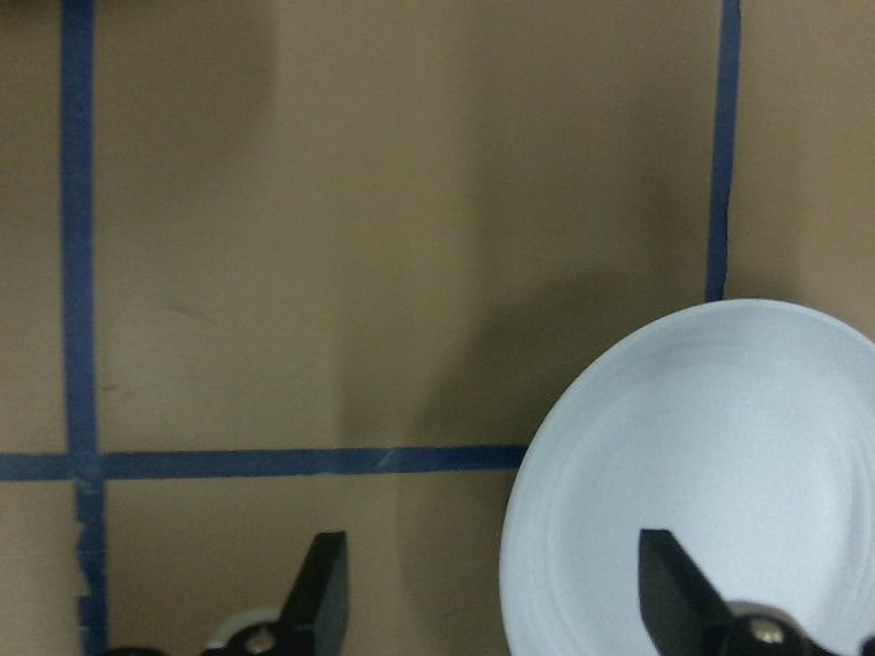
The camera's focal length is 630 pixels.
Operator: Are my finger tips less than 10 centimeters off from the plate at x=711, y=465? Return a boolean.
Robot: false
